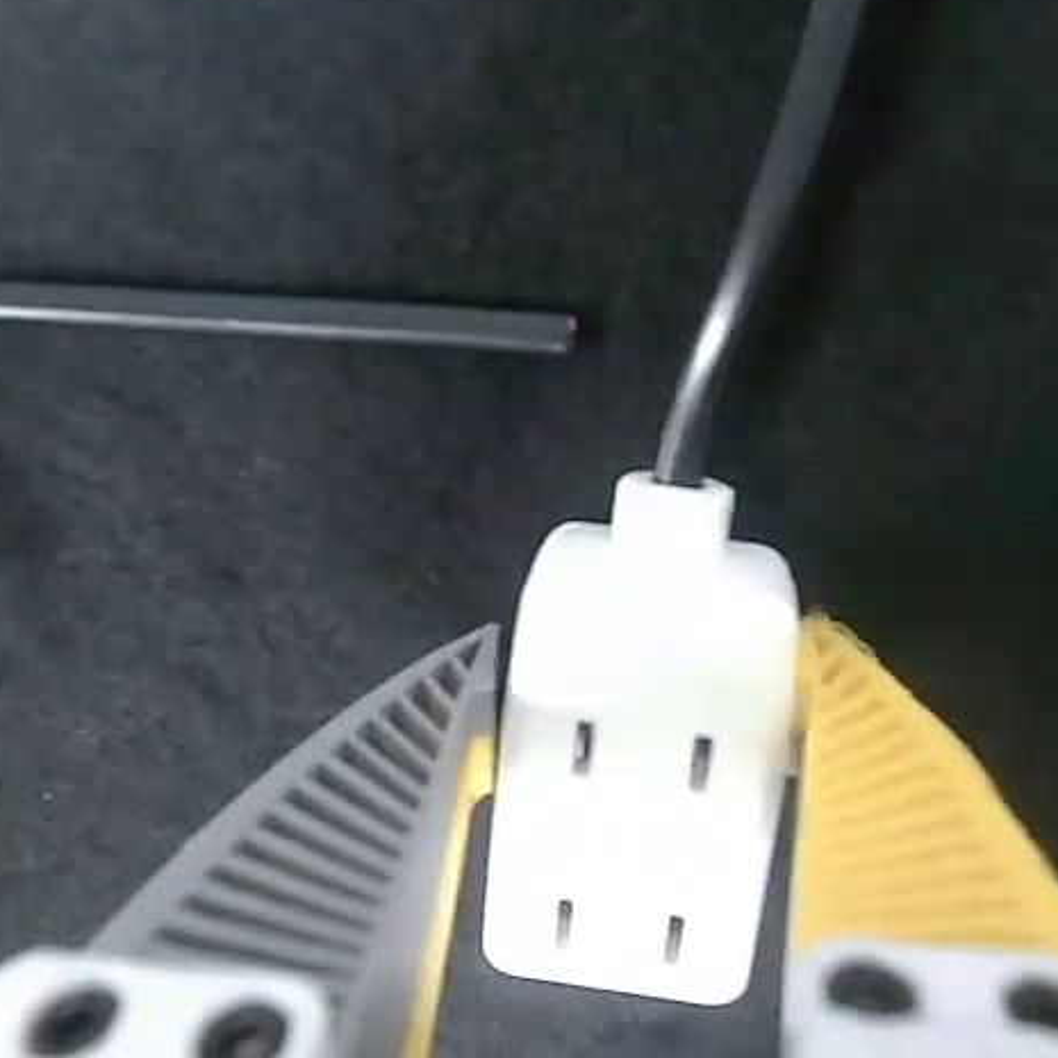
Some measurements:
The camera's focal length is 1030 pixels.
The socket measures 3.0 centimetres across.
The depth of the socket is 10.7 centimetres.
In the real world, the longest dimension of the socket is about 5.5 centimetres.
